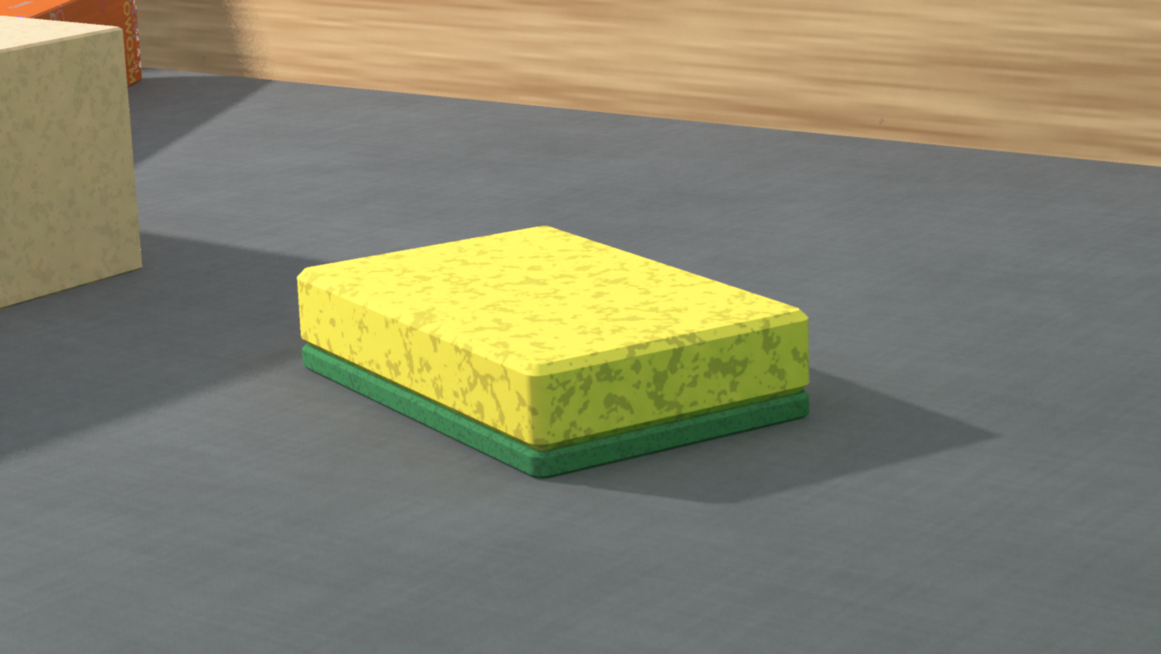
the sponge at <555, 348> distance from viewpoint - 561 mm
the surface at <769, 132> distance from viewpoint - 913 mm
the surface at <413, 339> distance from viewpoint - 590 mm
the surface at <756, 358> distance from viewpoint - 578 mm
